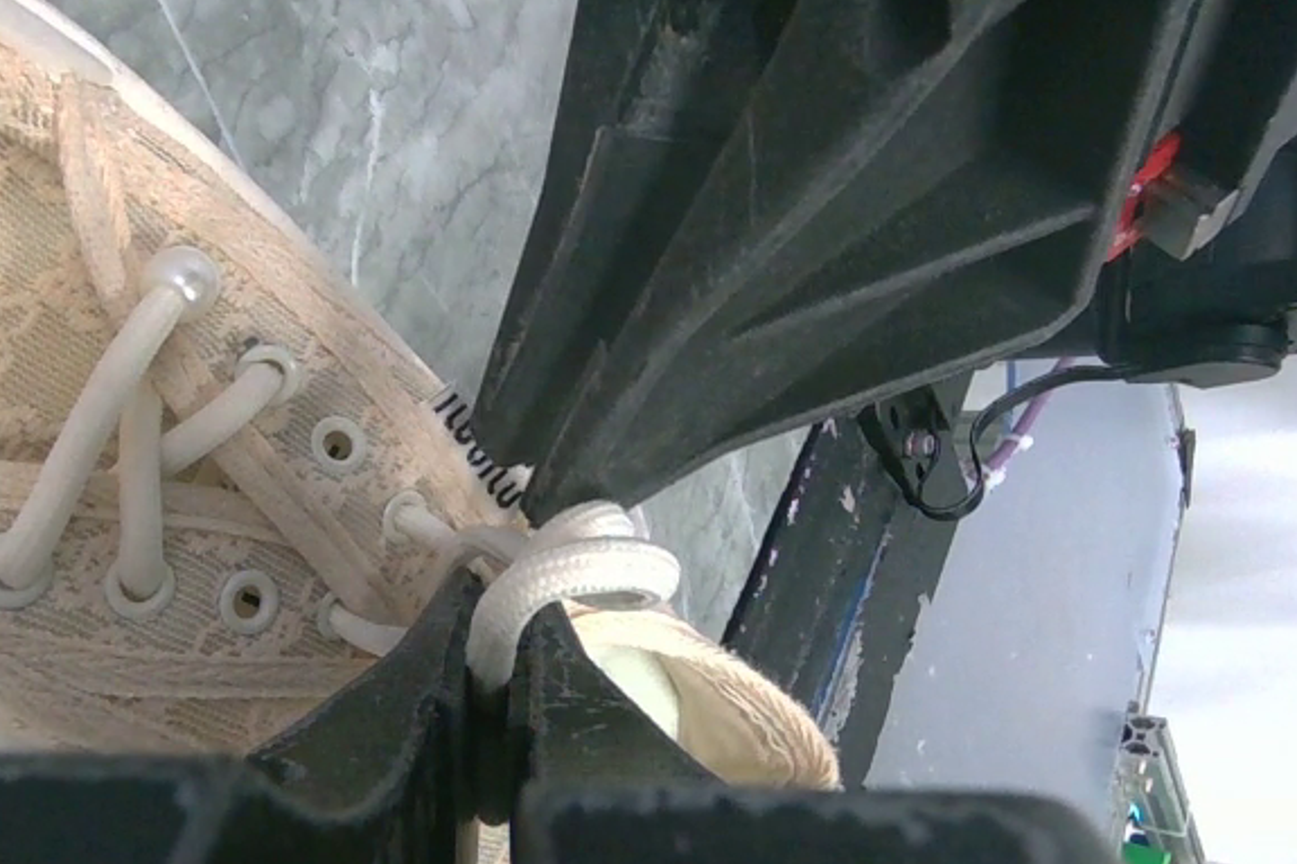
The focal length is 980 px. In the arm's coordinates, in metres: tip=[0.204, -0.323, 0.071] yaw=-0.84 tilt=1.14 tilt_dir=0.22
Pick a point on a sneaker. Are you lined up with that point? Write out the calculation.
Sneaker: pixel (46, 490)
Spot straight below the gripper: (505, 594)
Offset right in the image ≈ -0.062 m
Offset up in the image ≈ 0.014 m
Image right, in the arm's axes = (cos(yaw), sin(yaw)) = (cos(-0.84), sin(-0.84)) = (0.667, -0.745)
Image up, in the arm's axes = (-sin(yaw), cos(yaw)) = (0.745, 0.667)
Move = offset right × image right + offset up × image up = -0.062 × (0.667, -0.745) + 0.014 × (0.745, 0.667) = (-0.031, 0.056) m
New position = tip + move = (0.204, -0.323) + (-0.031, 0.056) = (0.173, -0.267) m
Distance to move = √((-0.031)² + 0.056²) = 0.064 m
Lined up (within 0.02 m)? 0.064 ≥ 0.02, so no
